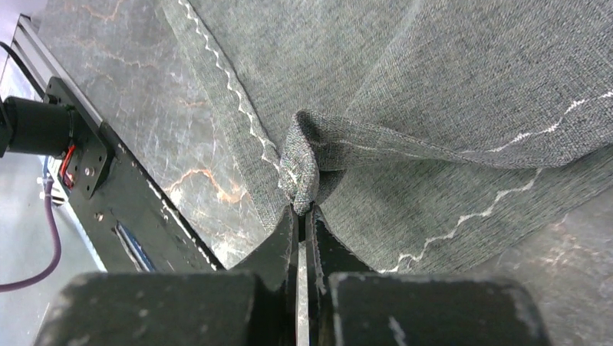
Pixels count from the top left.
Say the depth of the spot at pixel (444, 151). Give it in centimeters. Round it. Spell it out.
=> seventeen centimetres
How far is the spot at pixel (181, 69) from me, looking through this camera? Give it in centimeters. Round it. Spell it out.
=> thirty-one centimetres
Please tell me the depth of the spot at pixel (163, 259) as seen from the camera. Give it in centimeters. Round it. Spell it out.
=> thirty-one centimetres
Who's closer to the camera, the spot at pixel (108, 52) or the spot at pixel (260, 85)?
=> the spot at pixel (260, 85)
